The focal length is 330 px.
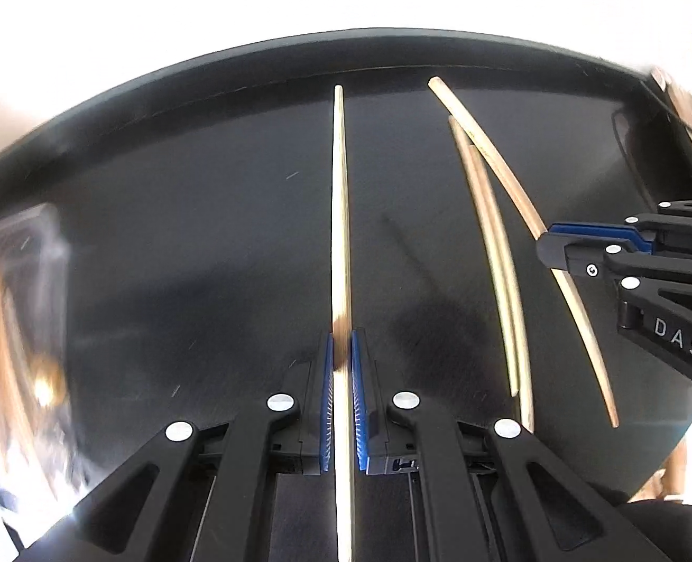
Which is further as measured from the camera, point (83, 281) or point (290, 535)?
point (83, 281)

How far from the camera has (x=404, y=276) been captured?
0.214 meters

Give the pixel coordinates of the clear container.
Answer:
(8, 328)

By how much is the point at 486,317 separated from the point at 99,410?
0.279 meters

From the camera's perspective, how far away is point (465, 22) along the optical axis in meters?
0.244

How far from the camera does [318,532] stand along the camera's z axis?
162mm

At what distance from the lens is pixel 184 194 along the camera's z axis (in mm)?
218

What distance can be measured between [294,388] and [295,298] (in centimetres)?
11.9

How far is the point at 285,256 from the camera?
0.211m

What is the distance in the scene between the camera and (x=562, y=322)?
0.706 ft

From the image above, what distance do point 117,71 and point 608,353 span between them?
0.486 metres

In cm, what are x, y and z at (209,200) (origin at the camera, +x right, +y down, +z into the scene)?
(-9.9, -5.8, 21.9)

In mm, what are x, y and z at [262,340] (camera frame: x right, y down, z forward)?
(-51, 37, 195)

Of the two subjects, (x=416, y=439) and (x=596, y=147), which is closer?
(x=416, y=439)

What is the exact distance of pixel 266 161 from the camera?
23.2 centimetres

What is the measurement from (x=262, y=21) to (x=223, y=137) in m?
0.108

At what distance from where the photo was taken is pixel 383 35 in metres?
0.241

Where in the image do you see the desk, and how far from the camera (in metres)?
(209, 212), 0.216 metres

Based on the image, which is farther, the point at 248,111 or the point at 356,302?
the point at 248,111
